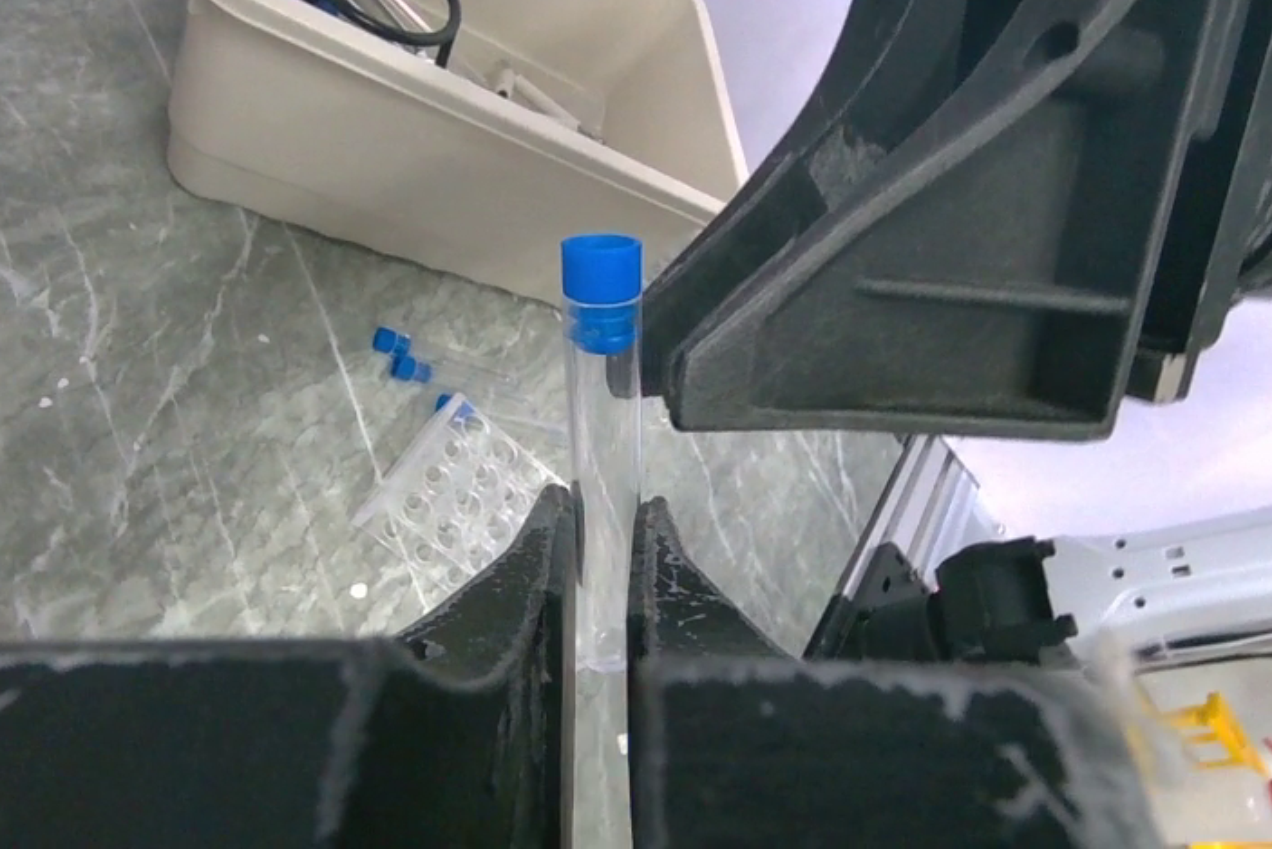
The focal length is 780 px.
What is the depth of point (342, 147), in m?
0.352
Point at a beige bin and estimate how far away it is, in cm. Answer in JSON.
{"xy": [332, 134], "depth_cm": 34.4}
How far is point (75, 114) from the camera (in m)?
0.365
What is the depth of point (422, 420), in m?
0.415
